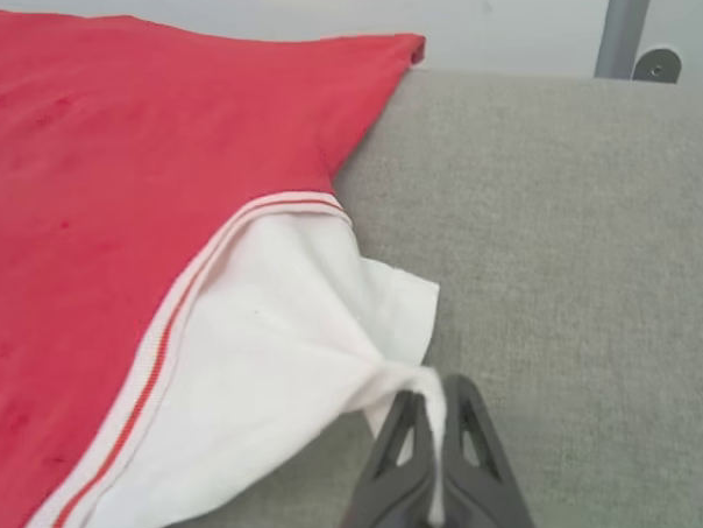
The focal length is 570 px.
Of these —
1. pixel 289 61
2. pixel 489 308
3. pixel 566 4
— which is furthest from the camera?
pixel 566 4

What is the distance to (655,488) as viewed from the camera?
16.1 centimetres

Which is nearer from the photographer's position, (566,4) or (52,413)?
(52,413)

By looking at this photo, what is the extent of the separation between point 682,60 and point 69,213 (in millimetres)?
532

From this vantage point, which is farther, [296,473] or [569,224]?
[569,224]

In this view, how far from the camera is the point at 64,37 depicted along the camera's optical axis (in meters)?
0.371

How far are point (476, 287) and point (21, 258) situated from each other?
6.97 inches

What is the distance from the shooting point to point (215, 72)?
335 millimetres

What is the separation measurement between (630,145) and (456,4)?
11.53 inches

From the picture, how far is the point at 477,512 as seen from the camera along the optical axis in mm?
69

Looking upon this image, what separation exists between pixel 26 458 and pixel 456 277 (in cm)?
15.6

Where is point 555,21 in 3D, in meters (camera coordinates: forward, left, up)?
(0.503, -0.178, 0.210)

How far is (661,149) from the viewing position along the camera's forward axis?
275mm

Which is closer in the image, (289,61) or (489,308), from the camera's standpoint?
(489,308)

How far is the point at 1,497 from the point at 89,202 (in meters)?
0.130

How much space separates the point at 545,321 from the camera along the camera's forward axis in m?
0.209

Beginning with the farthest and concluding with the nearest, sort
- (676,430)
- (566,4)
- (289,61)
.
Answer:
1. (566,4)
2. (289,61)
3. (676,430)

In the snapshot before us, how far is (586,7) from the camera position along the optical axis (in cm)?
48.9

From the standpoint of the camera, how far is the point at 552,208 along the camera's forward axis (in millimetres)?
251

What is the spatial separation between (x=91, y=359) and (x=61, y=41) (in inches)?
9.73

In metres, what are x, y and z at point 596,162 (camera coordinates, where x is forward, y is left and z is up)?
(0.272, -0.119, 0.050)

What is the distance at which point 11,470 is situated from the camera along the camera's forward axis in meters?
0.174

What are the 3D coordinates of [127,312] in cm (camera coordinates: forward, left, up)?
(20.7, 7.6, -1.7)
